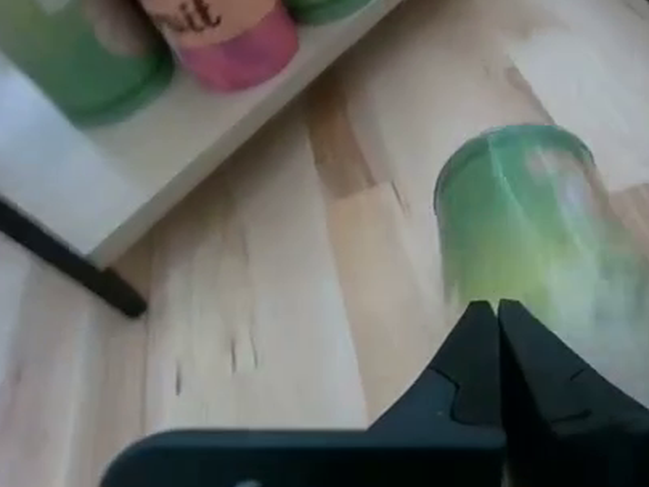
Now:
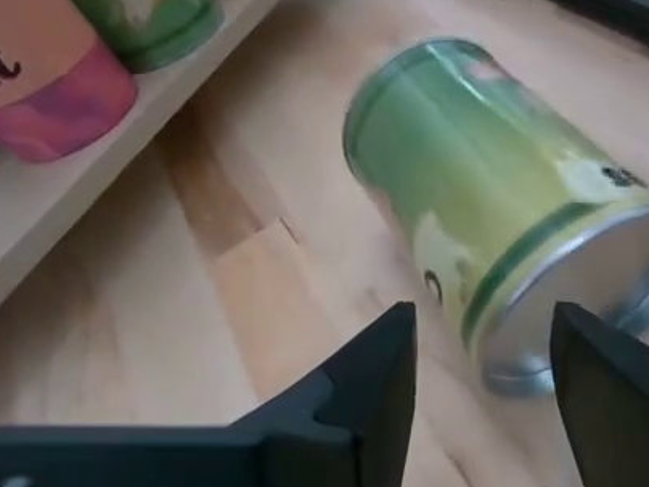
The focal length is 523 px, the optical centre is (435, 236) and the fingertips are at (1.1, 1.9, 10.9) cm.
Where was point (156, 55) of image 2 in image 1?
[320, 14]
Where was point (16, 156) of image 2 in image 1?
[196, 84]
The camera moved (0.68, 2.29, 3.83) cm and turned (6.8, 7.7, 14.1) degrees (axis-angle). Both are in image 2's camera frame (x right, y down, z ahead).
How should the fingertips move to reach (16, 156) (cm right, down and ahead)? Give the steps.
Match in image 1: (196, 84)
Lens distortion: small
Corrected for the turn = (196, 84) rotated by (-6.8, -7.7, -14.1) degrees = (87, 214)
Shift in x = 87 - 16 = 71 px
Pixels from centre = 87 - 435 = -348 px
Depth = (focal length × move right - pixels from centre × move ahead) / shift = (523 × 0.68 - (-348) × 3.83) / 71 = (355.64 - (-1332.84)) / 71 = 1688.48 / 71 = 23.8 cm
Right of the camera ≈ -19.4 cm
Down from the camera ≈ -3.7 cm
Offset = (right, down, depth) - fingertips = (-19.4, -3.7, 23.8) - (1.1, 1.9, 10.9) = (-20.5, -5.6, 12.9) cm
Would closing now pinch that exact spot? no
